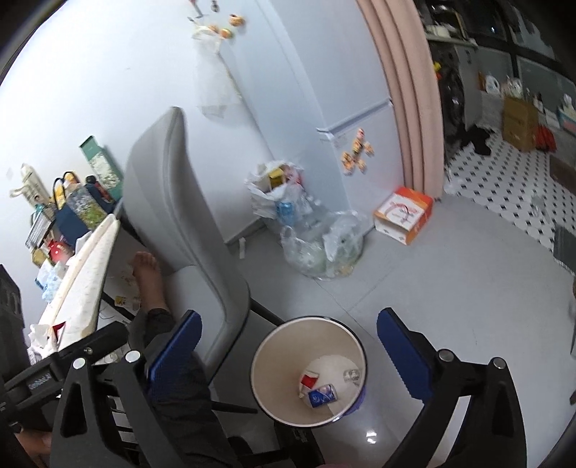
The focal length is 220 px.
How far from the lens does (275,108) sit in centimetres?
79.5

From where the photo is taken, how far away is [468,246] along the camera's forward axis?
0.78 metres

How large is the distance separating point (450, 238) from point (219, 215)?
1.25m

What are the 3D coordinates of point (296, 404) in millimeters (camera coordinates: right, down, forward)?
(24, 426, 492)

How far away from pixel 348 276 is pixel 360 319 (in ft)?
0.71

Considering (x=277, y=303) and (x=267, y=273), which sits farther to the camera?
(x=267, y=273)

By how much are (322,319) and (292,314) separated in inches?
20.35

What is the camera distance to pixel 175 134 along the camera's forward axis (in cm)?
33.8

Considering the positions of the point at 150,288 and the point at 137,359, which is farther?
the point at 150,288

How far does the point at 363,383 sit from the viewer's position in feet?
1.05

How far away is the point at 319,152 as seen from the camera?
2.639 feet

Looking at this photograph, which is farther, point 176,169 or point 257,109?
point 257,109

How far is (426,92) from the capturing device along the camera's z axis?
23.16 inches

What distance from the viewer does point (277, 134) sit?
0.95 m

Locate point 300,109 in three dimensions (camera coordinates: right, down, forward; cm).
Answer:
(4.7, -49.7, 69.0)

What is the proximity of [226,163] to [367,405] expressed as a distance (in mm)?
1277

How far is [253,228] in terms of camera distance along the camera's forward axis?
4.567 ft
